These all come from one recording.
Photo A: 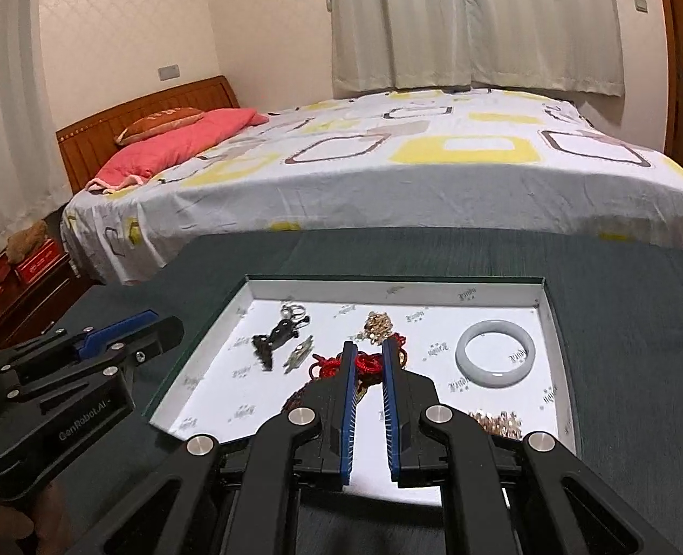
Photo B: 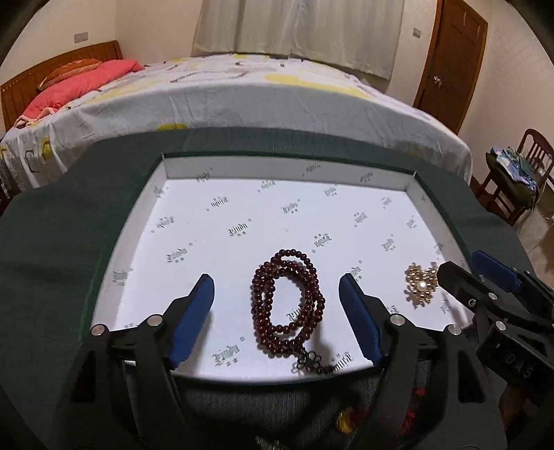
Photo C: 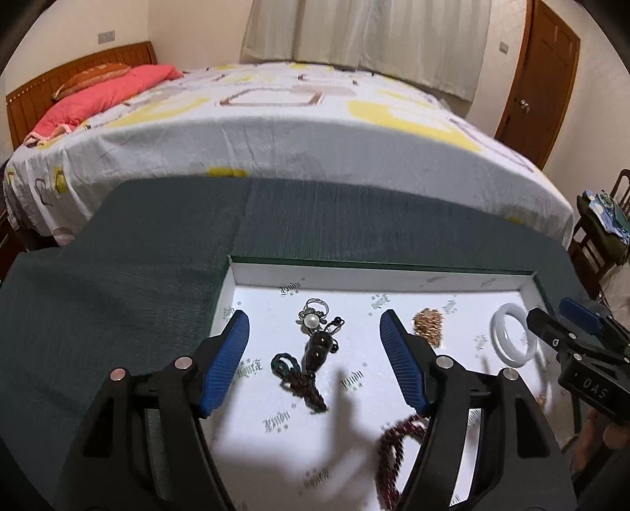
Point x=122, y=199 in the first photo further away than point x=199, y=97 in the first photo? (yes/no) no
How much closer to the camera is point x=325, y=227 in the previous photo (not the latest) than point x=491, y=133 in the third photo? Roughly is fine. 49 in
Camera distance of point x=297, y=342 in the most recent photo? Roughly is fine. 7 in
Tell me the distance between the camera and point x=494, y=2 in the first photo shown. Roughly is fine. 43 in
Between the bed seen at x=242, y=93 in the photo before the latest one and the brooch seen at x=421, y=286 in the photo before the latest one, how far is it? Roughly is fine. 17 in
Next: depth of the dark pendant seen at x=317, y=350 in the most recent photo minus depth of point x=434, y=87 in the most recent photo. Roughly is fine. -42 in
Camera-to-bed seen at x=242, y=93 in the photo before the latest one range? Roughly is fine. 15 in
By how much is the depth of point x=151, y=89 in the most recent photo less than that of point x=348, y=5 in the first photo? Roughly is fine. 25 in
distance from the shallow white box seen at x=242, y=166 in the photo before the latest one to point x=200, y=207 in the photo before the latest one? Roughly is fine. 3 in
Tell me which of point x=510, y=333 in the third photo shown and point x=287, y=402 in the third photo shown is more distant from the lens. point x=510, y=333 in the third photo shown
